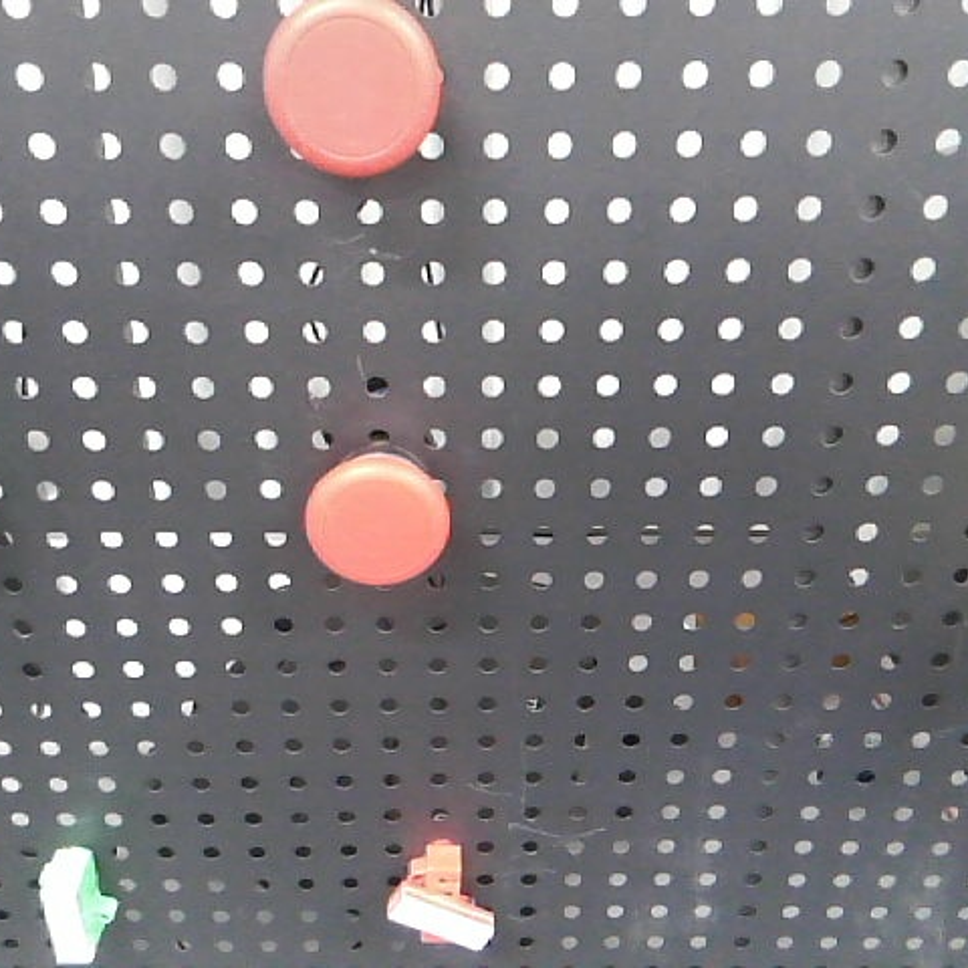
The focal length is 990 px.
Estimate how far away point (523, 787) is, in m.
0.34
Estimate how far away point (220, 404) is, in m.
0.27
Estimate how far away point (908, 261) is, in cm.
25.7
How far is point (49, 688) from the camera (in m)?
0.32
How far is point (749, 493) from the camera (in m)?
0.29
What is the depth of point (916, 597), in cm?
30.5
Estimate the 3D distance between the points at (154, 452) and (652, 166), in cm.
15.5
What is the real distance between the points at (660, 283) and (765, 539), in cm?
8.7
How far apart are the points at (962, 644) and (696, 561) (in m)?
0.09
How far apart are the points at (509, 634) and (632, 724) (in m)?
0.06
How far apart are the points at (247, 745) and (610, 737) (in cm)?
11.9
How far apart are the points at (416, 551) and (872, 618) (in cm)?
14.7
